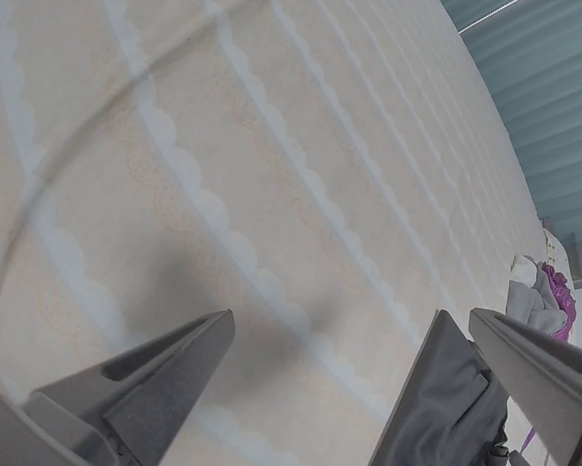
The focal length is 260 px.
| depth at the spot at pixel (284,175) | 18.3 cm. |
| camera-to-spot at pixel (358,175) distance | 22.4 cm. |
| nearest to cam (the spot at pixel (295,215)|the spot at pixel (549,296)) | The spot at pixel (295,215). |
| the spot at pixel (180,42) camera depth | 14.8 cm. |
